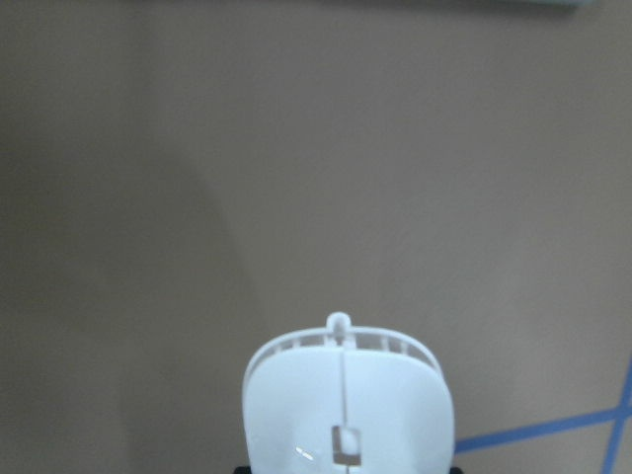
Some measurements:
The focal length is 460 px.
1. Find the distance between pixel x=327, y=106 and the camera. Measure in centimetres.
Approximately 22.8 centimetres.
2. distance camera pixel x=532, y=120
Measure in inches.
Approximately 10.3 inches.
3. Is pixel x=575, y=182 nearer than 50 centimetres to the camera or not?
Yes.
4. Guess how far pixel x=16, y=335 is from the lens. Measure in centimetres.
Approximately 21.7 centimetres.
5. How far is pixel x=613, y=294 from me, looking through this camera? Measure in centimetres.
Approximately 31.2 centimetres.
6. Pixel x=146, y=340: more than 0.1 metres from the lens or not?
Yes.
